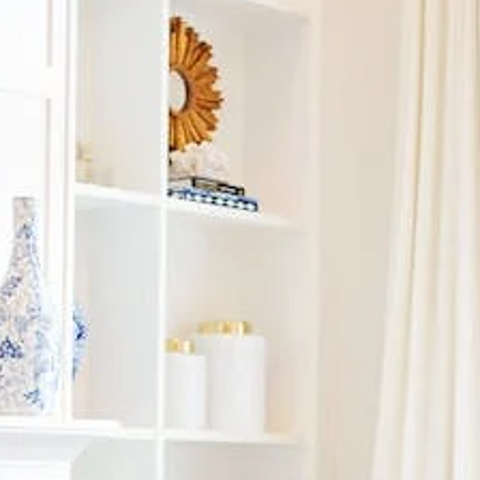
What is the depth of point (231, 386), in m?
5.67
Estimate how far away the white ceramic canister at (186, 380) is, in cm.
554.7
